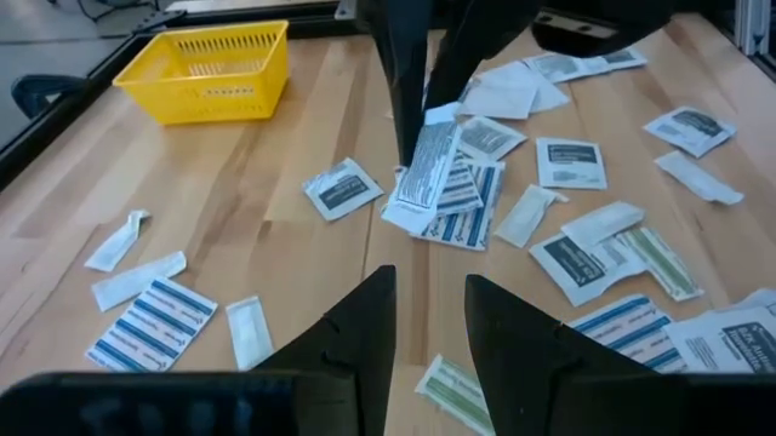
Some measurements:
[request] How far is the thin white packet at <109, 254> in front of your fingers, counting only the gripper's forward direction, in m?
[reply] 0.174 metres
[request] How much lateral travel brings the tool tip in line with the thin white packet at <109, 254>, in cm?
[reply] left 22.7 centimetres
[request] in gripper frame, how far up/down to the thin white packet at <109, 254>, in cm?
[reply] down 7.1 centimetres
